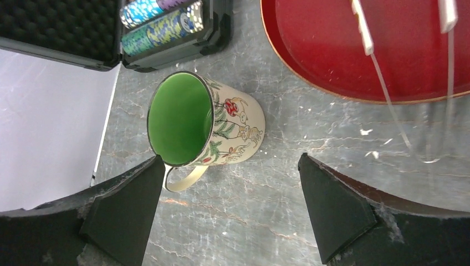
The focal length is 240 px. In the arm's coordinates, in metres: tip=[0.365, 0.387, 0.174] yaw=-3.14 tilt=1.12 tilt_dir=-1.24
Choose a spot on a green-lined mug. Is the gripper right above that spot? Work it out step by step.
Green-lined mug: pixel (225, 128)
Where the gripper would land: (307, 162)
Gap right in the picture ≈ -0.054 m
Gap up in the picture ≈ 0.034 m
Picture right, in the arm's axes = (cos(yaw), sin(yaw)) = (cos(-3.14), sin(-3.14)) = (-1.000, -0.002)
Picture up, in the arm's axes = (-sin(yaw), cos(yaw)) = (0.002, -1.000)
Move = gap right × picture right + gap up × picture up = -0.054 × (-1.000, -0.002) + 0.034 × (0.002, -1.000) = (0.054, -0.034) m
Target = tip + move = (0.365, 0.387) + (0.054, -0.034) = (0.419, 0.353) m
Distance to move = √(0.054² + (-0.034)²) = 0.064 m
Lined up (within 0.02 m)? 0.064 ≥ 0.02, so no
